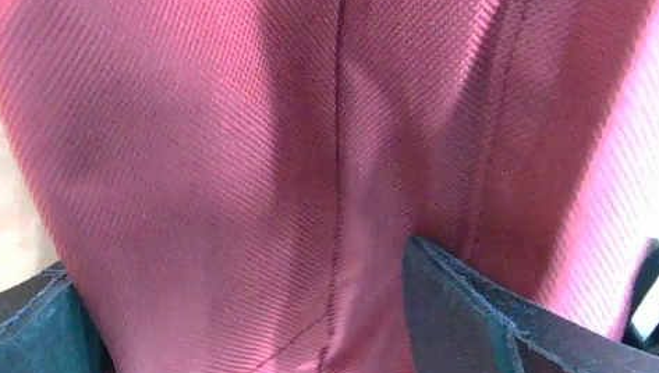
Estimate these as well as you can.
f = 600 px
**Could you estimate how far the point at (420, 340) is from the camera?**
Around 13 cm

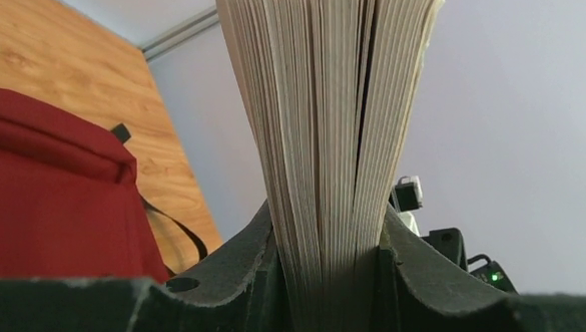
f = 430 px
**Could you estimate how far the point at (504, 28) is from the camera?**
Around 79 cm

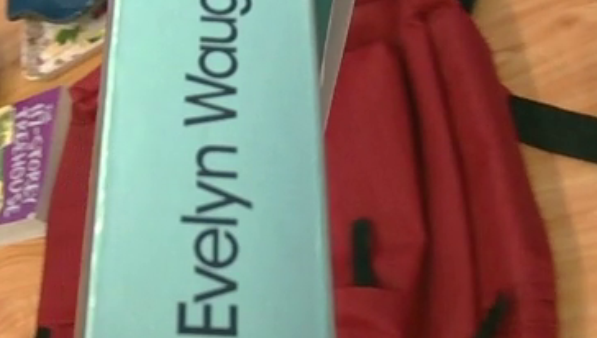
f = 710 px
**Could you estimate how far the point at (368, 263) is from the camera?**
Around 39 cm

